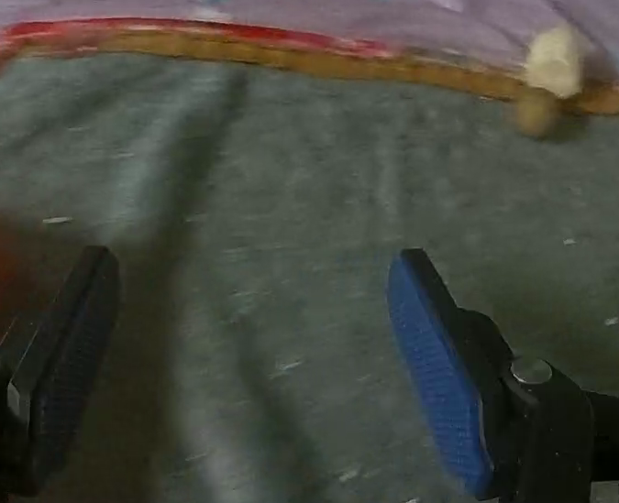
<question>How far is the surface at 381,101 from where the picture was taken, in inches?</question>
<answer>approximately 9 in</answer>
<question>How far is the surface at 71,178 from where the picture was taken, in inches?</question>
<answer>approximately 8 in</answer>
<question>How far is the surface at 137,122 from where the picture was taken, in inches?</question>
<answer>approximately 8 in</answer>
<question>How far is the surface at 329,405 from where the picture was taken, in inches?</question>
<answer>approximately 7 in</answer>
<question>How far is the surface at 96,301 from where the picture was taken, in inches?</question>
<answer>approximately 4 in</answer>
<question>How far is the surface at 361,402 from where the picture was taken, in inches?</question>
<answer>approximately 7 in</answer>
